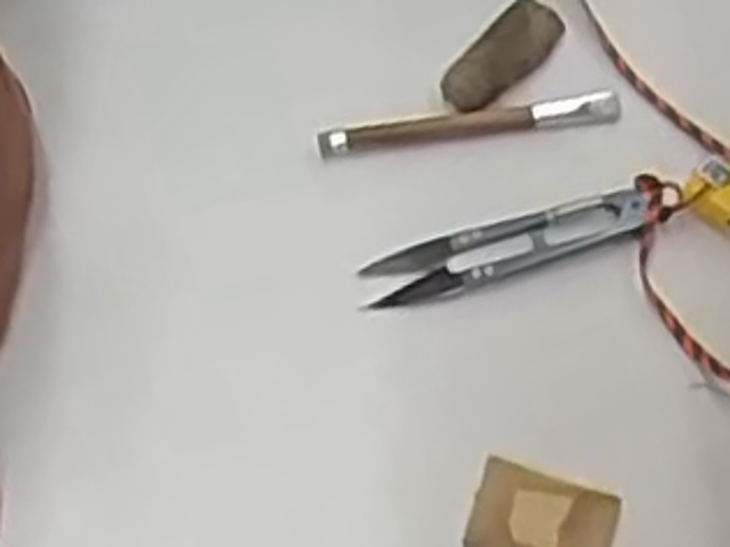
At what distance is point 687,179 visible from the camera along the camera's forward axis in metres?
0.495

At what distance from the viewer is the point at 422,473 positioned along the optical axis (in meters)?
0.491

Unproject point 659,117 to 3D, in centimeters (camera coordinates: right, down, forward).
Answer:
(11.0, -5.9, 51.8)

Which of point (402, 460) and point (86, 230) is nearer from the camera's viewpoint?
point (402, 460)

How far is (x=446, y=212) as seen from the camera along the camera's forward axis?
0.513 m

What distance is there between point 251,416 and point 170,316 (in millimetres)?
52

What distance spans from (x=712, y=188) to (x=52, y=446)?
0.833 ft

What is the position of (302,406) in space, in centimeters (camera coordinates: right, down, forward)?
(-2.1, 4.8, 51.5)

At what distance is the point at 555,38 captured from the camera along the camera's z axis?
21.02 inches

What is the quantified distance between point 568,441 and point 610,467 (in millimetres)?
17

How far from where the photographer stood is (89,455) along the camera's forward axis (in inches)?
20.84

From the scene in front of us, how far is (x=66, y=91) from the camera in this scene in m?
0.559

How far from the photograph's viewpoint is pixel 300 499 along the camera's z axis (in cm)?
50.9

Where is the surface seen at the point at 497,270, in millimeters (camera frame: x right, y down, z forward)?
(47, -1, 501)

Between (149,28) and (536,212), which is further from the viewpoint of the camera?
(149,28)

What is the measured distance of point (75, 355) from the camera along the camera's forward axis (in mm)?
549

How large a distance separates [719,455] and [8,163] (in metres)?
0.254

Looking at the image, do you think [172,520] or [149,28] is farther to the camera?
[149,28]

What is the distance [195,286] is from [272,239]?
0.114ft

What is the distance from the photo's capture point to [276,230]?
0.537 meters

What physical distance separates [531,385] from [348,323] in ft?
0.233
